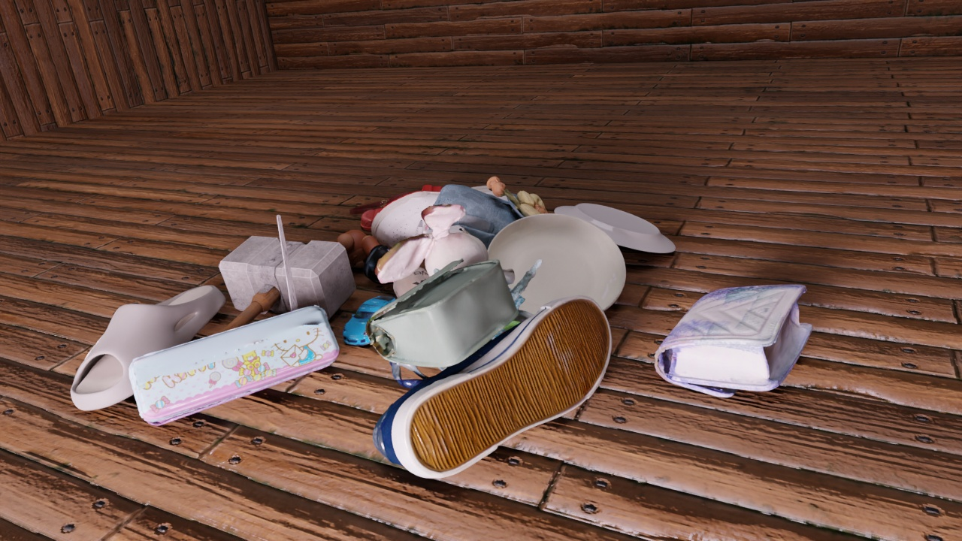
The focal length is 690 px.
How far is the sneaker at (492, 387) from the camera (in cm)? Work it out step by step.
Edges: (388, 460), (608, 323)
Physical span across the view ≈ 26.4 cm
Span in pixels = sqrt((608 - 388)^2 + (460 - 323)^2) = 259 px
Distance from the camera = focal length * physical span / span in pixels = 690 * 26.4 / 259 = 70.3 cm
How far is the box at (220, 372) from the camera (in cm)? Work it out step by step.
Edges: (134, 398), (333, 331)
Physical span across the view ≈ 23.1 cm
Span in pixels = sqrt((333 - 134)^2 + (398 - 331)^2) = 210 px
Distance from the camera = focal length * physical span / span in pixels = 690 * 23.1 / 210 = 75.9 cm
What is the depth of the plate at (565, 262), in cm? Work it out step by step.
Edges: (489, 257), (624, 258)
Physical span across the view ≈ 17.7 cm
Span in pixels = sqrt((624 - 489)^2 + (258 - 257)^2) = 135 px
Distance from the camera = focal length * physical span / span in pixels = 690 * 17.7 / 135 = 90.5 cm
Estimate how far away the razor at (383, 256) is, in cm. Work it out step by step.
Edges: (400, 241), (374, 283)
Physical span across the view ≈ 7.1 cm
Span in pixels = sqrt((400 - 374)^2 + (283 - 241)^2) = 49 px
Distance from the camera = focal length * physical span / span in pixels = 690 * 7.1 / 49 = 100.0 cm
